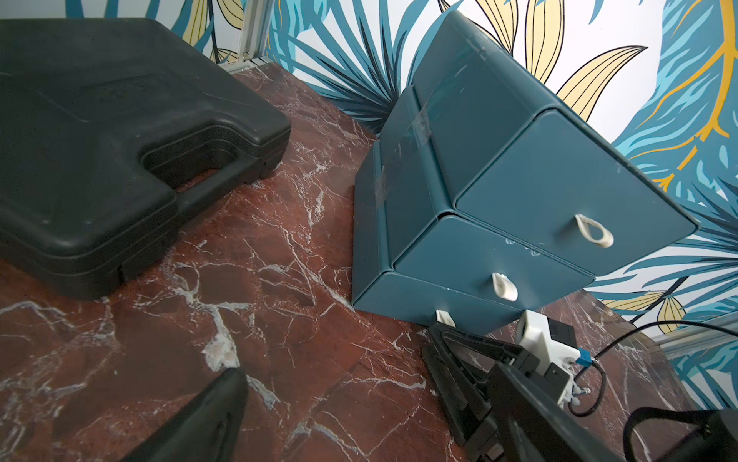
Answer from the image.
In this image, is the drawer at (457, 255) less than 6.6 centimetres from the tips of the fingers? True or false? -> False
